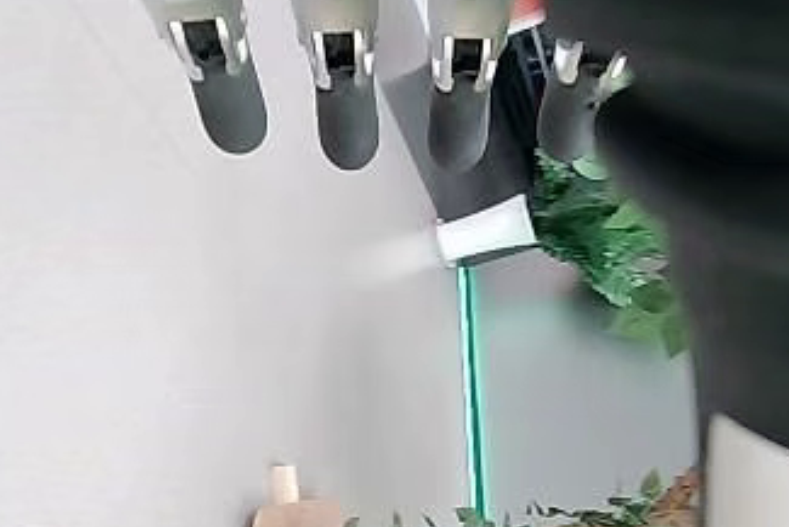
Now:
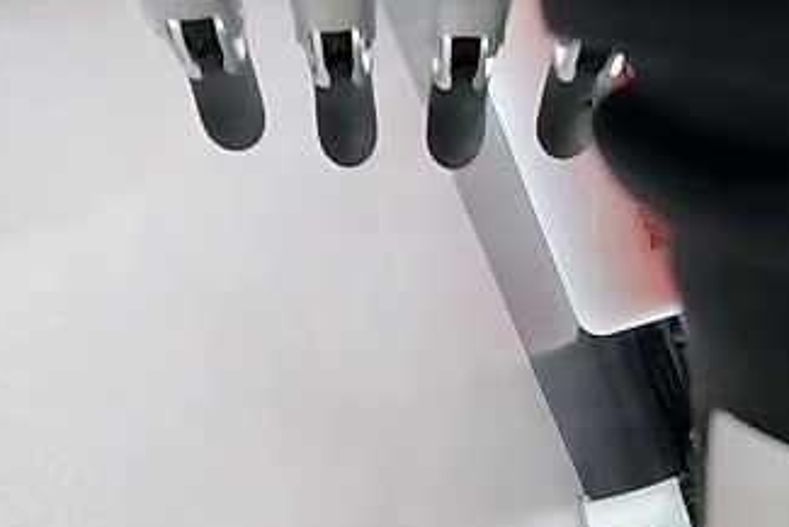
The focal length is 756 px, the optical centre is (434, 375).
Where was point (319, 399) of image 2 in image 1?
[119, 111]
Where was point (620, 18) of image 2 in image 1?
on the gripper
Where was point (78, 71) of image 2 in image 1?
out of view
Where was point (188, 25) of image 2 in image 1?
on the gripper
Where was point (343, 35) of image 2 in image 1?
on the gripper
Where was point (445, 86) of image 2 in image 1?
on the gripper
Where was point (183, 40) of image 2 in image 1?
on the gripper
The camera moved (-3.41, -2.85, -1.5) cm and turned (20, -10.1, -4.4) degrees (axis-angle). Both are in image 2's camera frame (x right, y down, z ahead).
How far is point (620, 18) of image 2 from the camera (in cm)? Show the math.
Same point in image 1: it moves with the camera, so can't triangulate
Depth ≈ 6.3 cm
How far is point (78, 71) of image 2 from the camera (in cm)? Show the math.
Same point in image 1: out of view, so can't triangulate
Depth ≈ 76.0 cm
